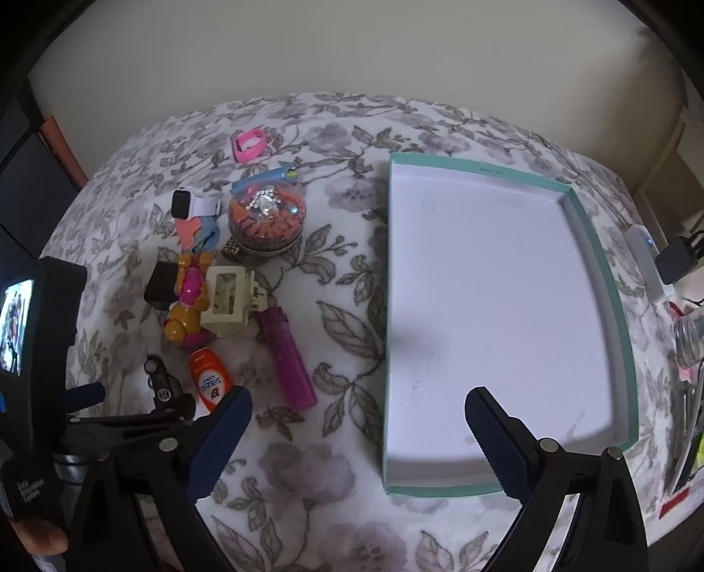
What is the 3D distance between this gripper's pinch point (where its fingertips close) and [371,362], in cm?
6.2

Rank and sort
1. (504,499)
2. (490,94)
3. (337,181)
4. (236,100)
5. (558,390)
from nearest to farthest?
(504,499)
(558,390)
(337,181)
(490,94)
(236,100)

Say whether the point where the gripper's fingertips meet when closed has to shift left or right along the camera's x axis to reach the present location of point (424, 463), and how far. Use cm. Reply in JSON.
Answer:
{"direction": "right", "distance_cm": 4.4}

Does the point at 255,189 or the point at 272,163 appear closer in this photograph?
the point at 255,189

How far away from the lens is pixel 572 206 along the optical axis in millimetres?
231

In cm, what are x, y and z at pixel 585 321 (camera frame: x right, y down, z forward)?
(21.8, 1.1, 18.9)

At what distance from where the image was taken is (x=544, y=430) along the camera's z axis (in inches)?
6.16

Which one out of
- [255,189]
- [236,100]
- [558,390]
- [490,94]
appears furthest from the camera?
[236,100]

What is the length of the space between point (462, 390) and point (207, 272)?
0.700 feet

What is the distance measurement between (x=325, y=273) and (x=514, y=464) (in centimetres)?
19.2

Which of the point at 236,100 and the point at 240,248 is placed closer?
the point at 240,248

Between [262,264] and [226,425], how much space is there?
172mm

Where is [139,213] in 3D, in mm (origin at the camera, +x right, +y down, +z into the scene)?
(-309, -137, 275)

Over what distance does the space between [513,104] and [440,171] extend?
0.969 ft

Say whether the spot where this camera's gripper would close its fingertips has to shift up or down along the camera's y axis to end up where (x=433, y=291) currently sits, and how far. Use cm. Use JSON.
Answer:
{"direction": "up", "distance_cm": 5.1}

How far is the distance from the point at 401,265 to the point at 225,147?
342 mm

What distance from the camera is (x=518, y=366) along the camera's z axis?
0.179m

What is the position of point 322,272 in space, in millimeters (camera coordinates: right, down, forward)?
(-29, -31, 222)

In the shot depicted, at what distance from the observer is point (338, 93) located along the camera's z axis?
38.4cm

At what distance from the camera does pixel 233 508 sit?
0.145 meters

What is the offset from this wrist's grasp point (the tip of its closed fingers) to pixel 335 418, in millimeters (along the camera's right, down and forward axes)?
(-16, 38, 46)

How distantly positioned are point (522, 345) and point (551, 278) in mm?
83

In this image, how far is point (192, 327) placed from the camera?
176mm

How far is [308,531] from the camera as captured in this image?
0.457ft

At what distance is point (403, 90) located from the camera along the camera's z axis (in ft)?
1.184

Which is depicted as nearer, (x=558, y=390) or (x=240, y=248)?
(x=558, y=390)

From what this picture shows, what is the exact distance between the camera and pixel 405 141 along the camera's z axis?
0.302 meters
